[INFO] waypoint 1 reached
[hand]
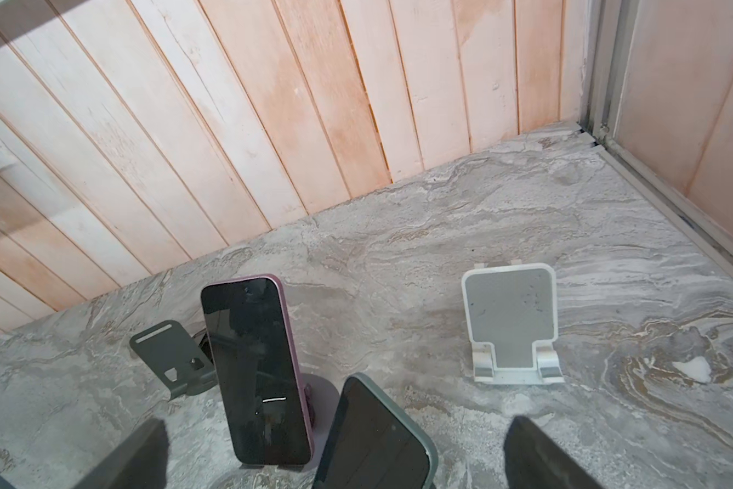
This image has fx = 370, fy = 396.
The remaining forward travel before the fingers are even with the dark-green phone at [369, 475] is 3.0 inches.
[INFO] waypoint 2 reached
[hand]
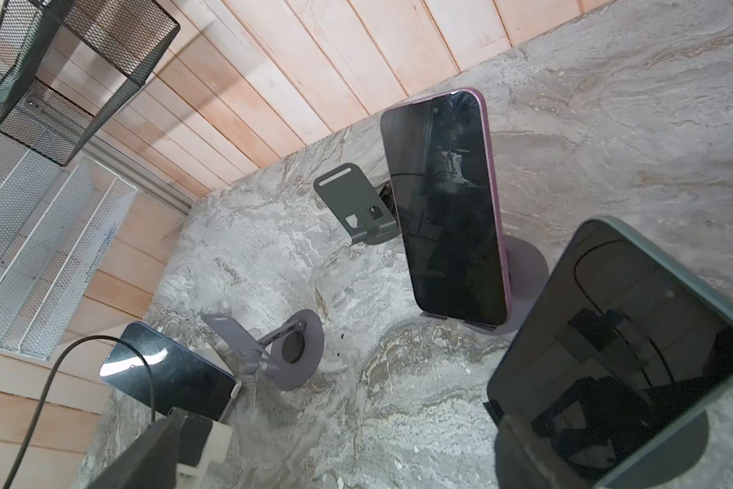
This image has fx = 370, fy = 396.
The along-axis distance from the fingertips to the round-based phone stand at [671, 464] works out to 2.3 inches.
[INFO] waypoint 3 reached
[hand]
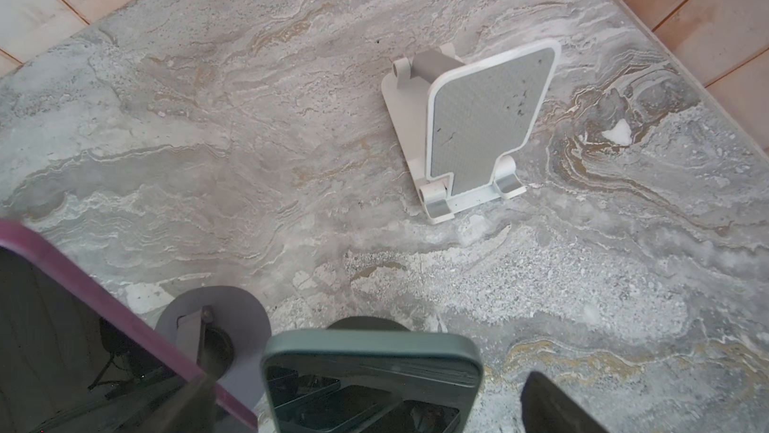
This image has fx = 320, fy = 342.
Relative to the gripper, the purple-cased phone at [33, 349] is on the left.
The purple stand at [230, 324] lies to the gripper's left.
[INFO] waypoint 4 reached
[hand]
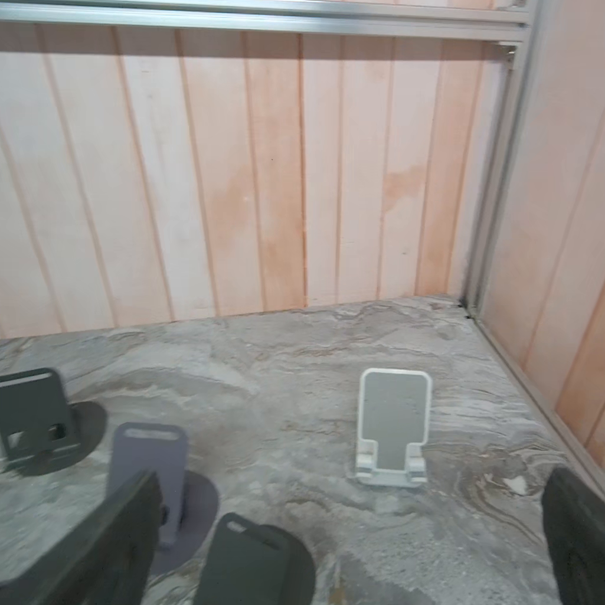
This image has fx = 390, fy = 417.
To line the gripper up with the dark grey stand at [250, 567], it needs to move 2.6 inches left.
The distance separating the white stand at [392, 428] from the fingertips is 11.7 inches.
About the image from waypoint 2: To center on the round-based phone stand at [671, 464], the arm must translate right.
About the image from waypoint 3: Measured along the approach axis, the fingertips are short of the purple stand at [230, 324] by 3.9 inches.
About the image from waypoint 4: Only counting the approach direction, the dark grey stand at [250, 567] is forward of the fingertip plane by 3.6 inches.
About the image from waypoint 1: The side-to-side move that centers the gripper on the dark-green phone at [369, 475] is 0.9 inches right.
